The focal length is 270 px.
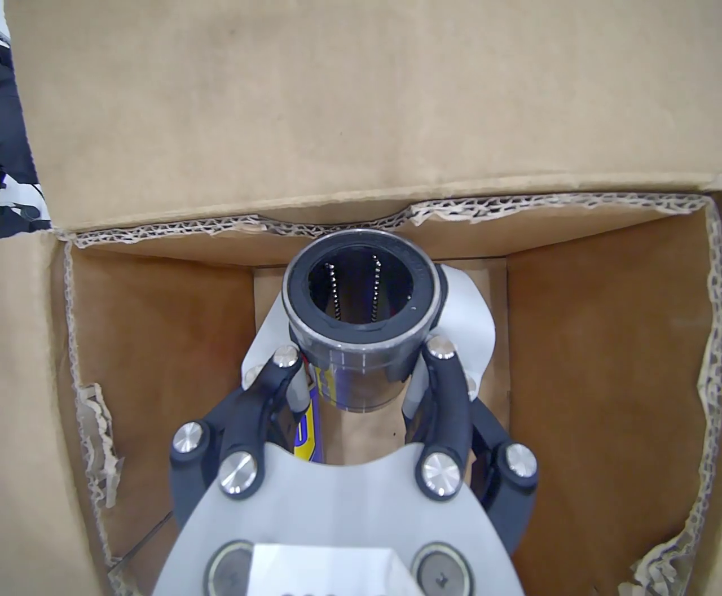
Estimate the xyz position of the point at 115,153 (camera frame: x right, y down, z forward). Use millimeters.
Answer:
(-78, -46, 86)

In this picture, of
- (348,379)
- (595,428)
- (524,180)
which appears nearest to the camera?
(524,180)

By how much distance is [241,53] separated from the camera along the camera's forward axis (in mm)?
74

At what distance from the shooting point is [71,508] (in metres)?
0.102

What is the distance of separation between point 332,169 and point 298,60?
0.031 meters

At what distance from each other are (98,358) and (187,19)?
13.3cm

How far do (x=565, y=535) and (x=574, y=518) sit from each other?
1.7 cm

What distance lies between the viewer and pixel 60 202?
0.094 metres

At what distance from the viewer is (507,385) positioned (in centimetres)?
21.8

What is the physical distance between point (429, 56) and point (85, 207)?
0.124m

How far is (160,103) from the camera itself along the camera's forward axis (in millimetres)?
80

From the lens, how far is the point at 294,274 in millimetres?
96

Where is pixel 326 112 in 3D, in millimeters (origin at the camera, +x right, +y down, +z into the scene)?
(-6, -51, 75)

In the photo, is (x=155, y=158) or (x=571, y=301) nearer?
(x=155, y=158)

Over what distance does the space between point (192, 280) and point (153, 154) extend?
0.101 meters

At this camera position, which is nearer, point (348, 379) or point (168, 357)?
point (348, 379)

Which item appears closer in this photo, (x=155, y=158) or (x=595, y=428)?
(x=155, y=158)

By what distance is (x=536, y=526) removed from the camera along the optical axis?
0.173 meters

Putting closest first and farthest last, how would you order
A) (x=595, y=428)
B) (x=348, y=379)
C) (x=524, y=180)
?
(x=524, y=180) < (x=348, y=379) < (x=595, y=428)

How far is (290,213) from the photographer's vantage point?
0.090 metres

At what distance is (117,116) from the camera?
0.083m

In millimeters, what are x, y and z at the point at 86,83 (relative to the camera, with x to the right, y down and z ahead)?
(-87, -70, 81)

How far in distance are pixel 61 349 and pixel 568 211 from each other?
0.634 feet
